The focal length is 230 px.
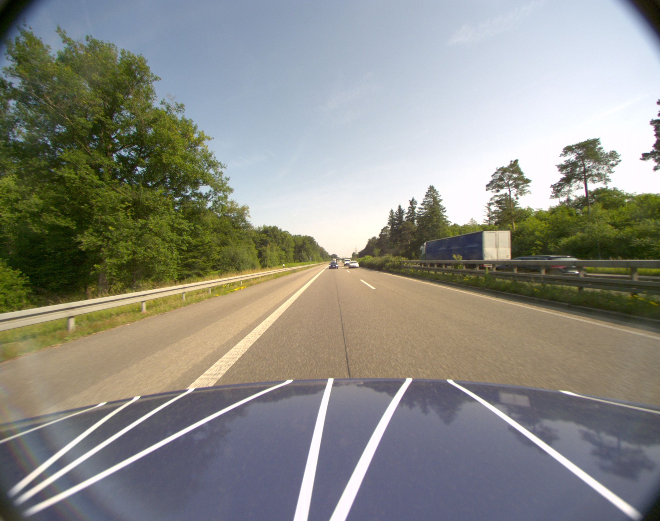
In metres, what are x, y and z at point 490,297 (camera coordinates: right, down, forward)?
(6.57, 1.43, 9.58)

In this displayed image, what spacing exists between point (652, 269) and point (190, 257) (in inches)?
1278

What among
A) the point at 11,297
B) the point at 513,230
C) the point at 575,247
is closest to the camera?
the point at 11,297

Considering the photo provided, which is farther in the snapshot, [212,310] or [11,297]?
[11,297]

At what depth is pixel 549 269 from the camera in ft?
27.3

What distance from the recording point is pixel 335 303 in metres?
9.09

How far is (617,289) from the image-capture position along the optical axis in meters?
6.17

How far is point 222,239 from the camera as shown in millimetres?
49442

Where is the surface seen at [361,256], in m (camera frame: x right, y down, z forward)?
(8.63, -1.77, 65.45)

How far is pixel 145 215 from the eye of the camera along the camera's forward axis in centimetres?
1721

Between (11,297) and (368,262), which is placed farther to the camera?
(368,262)

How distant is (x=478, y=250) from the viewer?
22757mm

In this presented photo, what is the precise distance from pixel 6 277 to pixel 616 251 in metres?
51.9

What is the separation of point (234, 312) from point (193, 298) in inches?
171

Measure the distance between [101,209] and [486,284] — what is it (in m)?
22.6

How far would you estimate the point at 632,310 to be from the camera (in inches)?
214

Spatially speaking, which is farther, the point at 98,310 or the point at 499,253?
the point at 499,253

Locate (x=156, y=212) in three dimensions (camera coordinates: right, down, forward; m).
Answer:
(-11.35, -3.26, 15.07)

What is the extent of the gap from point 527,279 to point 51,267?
3532 centimetres

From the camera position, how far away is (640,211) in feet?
93.5

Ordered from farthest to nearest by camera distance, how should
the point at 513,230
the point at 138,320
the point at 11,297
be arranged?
the point at 513,230 > the point at 11,297 > the point at 138,320

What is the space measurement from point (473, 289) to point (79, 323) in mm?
14490

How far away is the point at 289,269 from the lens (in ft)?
104
